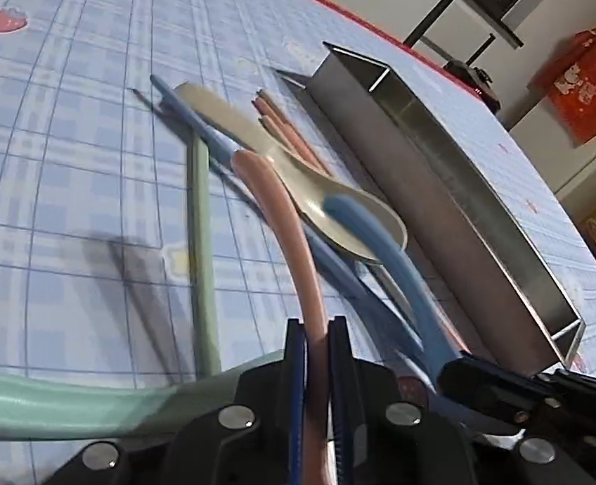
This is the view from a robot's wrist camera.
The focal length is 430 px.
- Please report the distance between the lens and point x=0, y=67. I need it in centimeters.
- approximately 15.9 cm
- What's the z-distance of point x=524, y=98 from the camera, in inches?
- approximately 77.7 in
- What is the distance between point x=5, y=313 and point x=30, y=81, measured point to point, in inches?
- approximately 4.7 in
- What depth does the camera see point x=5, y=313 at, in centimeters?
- approximately 11.0 cm
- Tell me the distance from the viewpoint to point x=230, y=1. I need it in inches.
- approximately 14.5 in
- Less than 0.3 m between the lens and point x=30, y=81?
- yes
